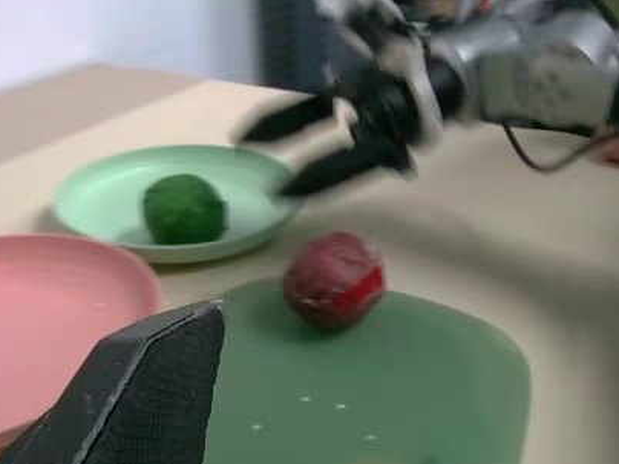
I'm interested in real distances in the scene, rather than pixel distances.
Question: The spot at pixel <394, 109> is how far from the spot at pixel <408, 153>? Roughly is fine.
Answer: 0.03 meters

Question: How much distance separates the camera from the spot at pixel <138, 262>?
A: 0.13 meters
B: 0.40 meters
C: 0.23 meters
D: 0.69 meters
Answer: B

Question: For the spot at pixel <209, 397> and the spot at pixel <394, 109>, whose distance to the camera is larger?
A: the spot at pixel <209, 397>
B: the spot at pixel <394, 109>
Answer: B

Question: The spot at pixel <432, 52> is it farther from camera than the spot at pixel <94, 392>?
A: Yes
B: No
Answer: A

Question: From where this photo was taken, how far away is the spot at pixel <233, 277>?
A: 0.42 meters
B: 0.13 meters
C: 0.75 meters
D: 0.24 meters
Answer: A

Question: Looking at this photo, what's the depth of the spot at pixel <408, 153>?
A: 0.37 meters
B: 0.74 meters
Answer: A

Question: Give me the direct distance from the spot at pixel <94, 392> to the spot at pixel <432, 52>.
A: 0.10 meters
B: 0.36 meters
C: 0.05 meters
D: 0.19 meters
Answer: B

